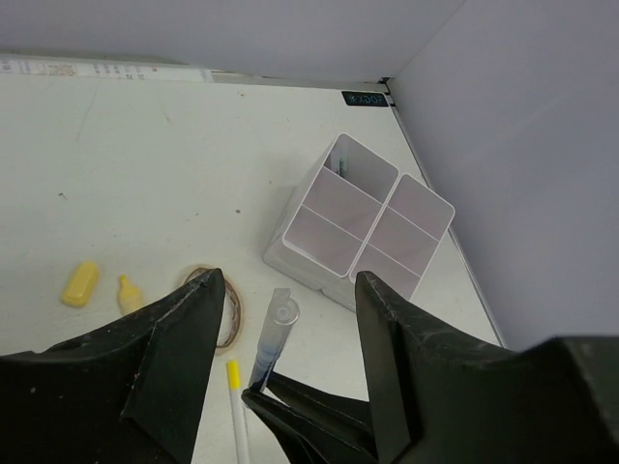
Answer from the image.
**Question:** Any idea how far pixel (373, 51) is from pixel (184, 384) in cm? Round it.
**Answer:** ~74 centimetres.

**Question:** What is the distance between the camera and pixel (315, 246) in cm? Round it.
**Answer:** ~49 centimetres.

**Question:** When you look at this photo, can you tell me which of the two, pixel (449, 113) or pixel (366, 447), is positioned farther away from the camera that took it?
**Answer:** Pixel (449, 113).

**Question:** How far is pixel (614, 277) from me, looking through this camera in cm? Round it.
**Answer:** ~55 centimetres.

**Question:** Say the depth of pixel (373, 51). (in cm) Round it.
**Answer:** ~71 centimetres.

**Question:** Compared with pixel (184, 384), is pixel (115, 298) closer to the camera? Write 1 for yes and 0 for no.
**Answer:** 0

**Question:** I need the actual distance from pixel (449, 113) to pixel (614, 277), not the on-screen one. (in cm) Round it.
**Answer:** ~38 centimetres.

